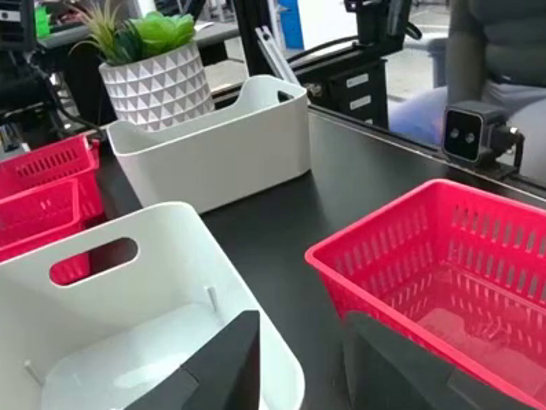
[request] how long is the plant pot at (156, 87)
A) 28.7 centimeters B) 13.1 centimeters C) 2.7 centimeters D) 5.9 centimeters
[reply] B) 13.1 centimeters
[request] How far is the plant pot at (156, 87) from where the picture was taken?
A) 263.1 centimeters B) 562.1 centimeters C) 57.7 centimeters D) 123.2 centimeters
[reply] C) 57.7 centimeters
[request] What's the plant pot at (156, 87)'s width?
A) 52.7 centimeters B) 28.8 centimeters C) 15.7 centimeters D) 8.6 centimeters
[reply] D) 8.6 centimeters
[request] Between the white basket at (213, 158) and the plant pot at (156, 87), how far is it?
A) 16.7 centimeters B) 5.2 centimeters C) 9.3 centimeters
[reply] A) 16.7 centimeters
